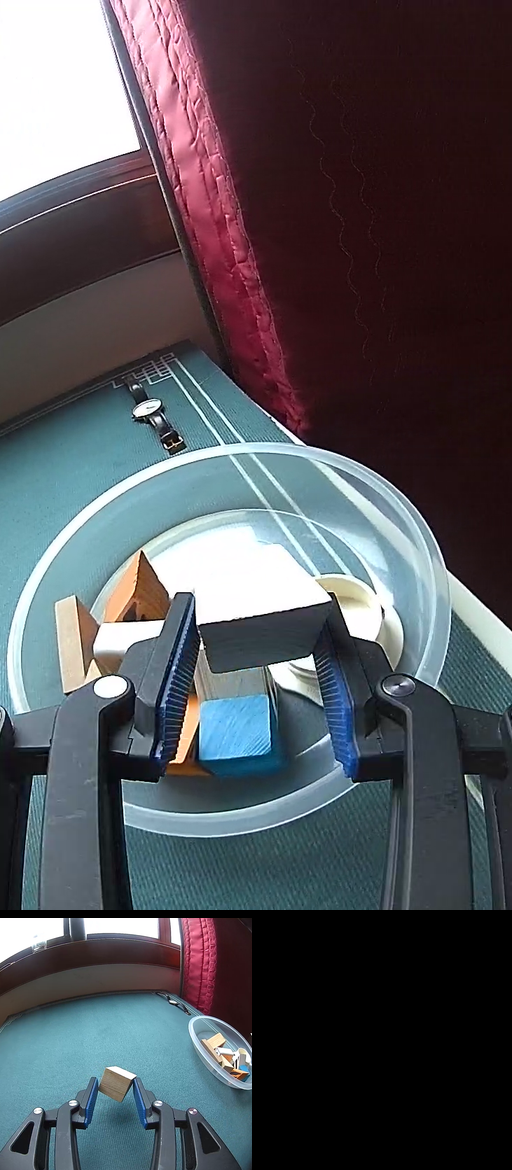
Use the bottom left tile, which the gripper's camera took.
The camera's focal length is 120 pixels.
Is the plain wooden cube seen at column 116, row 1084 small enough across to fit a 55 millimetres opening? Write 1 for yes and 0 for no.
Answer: 1
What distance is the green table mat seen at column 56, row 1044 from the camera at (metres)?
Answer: 0.229 metres
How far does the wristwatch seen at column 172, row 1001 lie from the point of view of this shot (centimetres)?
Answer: 37.5 centimetres
